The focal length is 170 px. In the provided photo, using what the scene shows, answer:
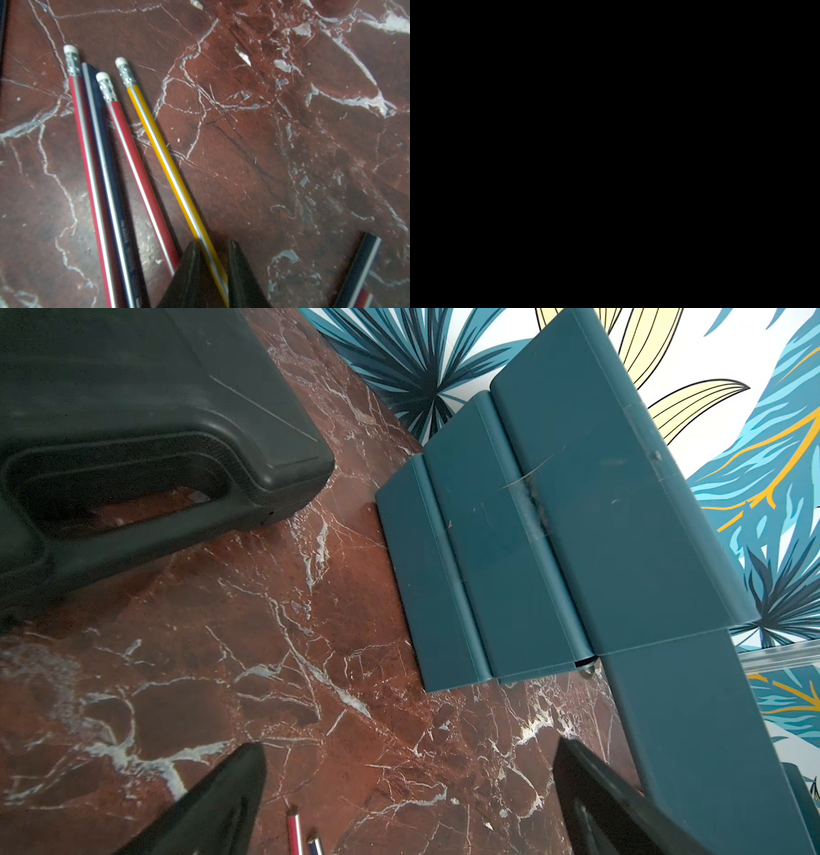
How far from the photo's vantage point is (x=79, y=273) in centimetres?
9.9

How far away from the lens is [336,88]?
0.383ft

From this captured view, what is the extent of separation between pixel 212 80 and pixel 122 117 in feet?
0.20

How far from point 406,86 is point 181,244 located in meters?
0.19

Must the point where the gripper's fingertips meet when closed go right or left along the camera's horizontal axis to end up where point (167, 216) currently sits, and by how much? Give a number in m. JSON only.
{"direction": "left", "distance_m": 0.027}

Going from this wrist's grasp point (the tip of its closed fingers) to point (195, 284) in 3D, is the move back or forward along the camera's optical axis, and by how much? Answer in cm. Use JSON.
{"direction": "back", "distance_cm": 2.2}

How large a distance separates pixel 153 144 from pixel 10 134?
3.33 inches

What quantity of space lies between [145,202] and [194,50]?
0.317ft

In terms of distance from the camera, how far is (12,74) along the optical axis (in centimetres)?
11.2

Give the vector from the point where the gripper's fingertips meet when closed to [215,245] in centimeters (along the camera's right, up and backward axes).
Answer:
(0.1, -0.1, -0.7)

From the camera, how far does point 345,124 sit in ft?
0.37

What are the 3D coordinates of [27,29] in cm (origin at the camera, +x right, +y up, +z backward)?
(-11.4, 7.5, -11.5)

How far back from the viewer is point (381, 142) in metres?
0.11

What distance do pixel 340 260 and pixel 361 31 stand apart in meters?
0.15

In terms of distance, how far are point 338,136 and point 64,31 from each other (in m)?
0.19

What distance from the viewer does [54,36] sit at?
11.5 cm

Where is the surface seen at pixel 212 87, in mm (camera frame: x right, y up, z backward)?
(5, 41, -114)

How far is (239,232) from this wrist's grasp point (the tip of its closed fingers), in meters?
0.02

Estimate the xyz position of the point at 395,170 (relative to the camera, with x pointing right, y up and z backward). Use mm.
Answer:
(129, -10, -111)

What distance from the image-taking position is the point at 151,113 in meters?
0.11

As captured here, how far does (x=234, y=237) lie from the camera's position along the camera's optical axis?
0.10 metres

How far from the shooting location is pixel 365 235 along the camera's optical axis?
4.10 inches
